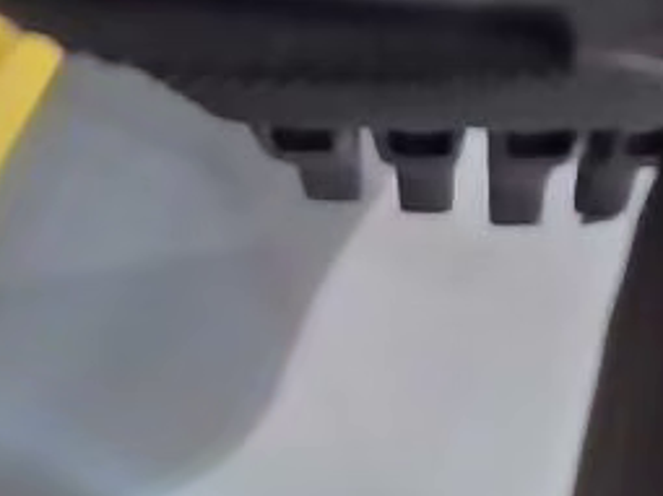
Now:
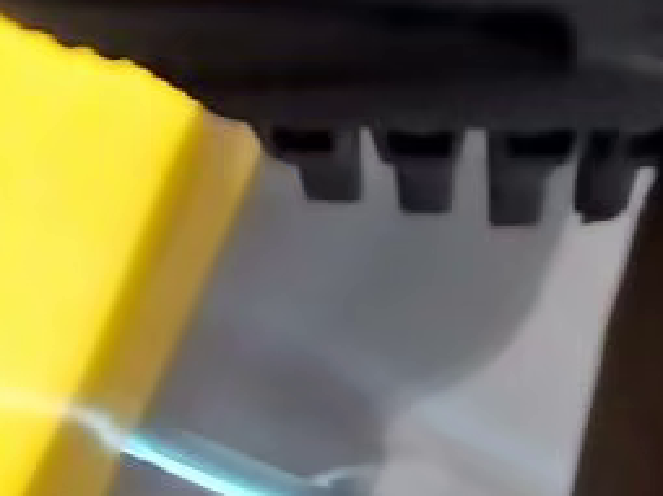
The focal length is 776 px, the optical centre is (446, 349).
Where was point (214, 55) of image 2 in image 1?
on the gripper
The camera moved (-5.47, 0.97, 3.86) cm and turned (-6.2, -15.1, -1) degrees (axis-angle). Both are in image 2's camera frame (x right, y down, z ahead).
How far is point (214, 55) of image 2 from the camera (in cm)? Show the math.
In image 1: it moves with the camera, so can't triangulate
Estimated depth ≈ 6.0 cm
